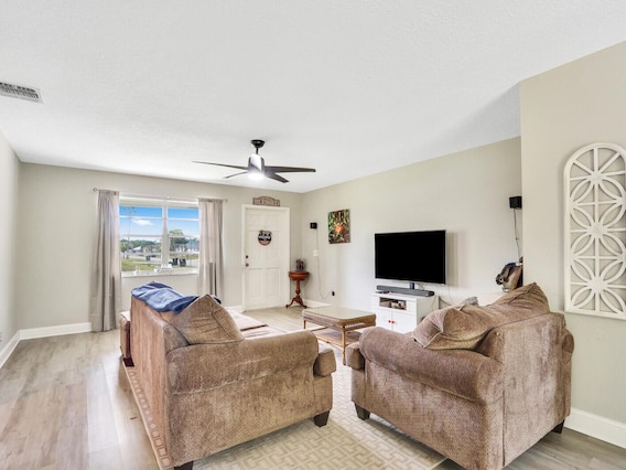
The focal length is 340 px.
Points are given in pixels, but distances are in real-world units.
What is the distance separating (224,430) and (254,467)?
0.27 meters

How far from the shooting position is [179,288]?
235 inches

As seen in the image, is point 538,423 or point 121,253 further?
point 121,253

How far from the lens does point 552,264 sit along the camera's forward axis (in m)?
2.31

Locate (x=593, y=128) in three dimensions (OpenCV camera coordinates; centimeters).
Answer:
(185, -70, 214)

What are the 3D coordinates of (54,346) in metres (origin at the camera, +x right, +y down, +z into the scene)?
(-3.28, 1.42, 4.39)

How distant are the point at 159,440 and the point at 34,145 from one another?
3.79 metres

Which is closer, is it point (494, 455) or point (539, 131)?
point (494, 455)

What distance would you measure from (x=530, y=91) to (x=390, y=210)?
2902 millimetres

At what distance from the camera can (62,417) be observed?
8.42 ft

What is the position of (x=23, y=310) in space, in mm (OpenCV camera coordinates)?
(-4005, 1047, 4802)

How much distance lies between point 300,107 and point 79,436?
2946 mm

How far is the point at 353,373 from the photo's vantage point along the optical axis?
94.7 inches

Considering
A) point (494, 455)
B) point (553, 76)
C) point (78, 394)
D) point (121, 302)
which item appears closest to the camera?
point (494, 455)

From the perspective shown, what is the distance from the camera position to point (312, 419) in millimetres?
2441

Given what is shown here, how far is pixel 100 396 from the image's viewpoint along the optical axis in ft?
9.58

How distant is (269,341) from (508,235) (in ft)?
10.2

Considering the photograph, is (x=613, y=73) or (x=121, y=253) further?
(x=121, y=253)

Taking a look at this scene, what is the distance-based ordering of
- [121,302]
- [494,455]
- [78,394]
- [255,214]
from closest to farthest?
[494,455] → [78,394] → [121,302] → [255,214]

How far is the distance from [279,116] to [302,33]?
124cm

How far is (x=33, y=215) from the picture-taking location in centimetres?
491

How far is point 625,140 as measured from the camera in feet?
6.62

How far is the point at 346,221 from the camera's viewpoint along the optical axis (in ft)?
20.0
